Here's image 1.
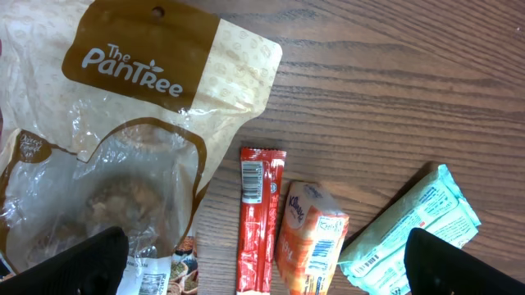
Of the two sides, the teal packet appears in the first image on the right.
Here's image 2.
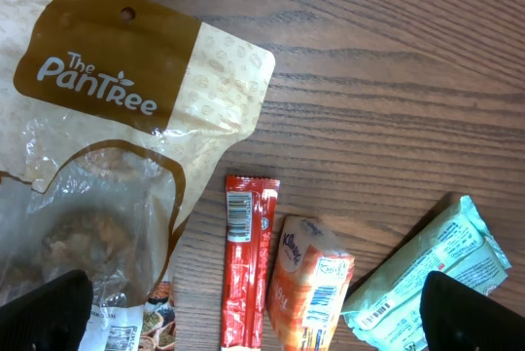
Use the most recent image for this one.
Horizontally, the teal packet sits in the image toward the right.
